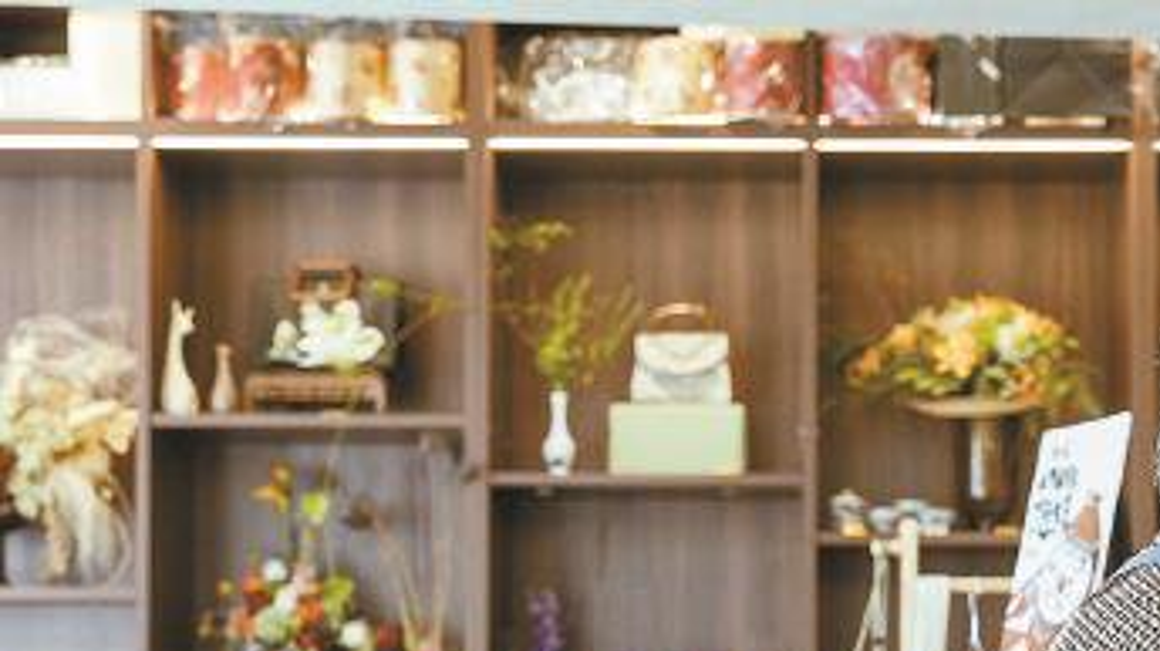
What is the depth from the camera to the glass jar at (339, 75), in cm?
698.0
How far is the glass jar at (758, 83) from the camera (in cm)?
695.3
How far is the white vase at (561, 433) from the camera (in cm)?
698.8
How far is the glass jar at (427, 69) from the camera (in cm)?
698.0
